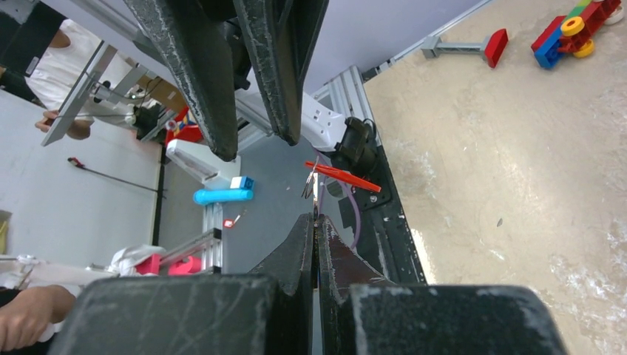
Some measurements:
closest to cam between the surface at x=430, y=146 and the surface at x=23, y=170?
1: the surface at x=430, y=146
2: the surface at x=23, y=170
1
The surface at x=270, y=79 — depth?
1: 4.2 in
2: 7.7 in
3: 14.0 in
1
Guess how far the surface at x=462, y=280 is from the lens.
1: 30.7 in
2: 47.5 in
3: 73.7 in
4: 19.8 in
4
